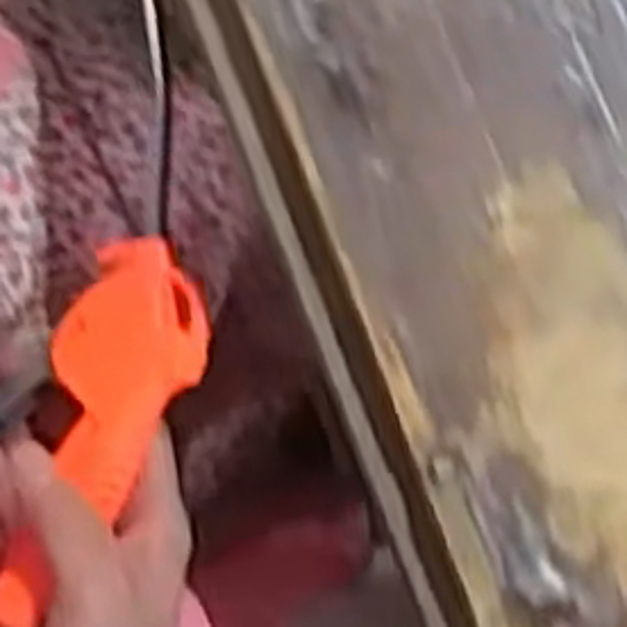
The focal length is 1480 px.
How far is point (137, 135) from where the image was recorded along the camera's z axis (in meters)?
0.605

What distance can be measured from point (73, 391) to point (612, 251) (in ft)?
0.625

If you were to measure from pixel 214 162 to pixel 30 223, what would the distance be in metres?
0.084

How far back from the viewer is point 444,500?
43.7cm

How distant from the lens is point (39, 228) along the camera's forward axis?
1.887 ft

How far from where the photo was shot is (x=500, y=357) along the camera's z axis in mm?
446

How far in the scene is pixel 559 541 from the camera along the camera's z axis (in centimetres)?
43.3

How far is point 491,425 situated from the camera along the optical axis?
440 millimetres

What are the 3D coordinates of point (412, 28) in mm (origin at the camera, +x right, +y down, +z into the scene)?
(31, -90, 466)

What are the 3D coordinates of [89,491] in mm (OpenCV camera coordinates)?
(-76, 61, 508)

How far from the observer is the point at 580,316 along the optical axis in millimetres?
448

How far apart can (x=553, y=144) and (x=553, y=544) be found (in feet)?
0.405

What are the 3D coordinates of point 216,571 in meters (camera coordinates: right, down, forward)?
(-0.037, 0.100, 0.577)

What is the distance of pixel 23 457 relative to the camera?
50.0 centimetres

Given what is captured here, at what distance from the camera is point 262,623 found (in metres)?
0.552

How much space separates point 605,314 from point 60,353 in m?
0.190

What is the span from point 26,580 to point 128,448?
5.6 cm

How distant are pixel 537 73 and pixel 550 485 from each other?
0.129 meters
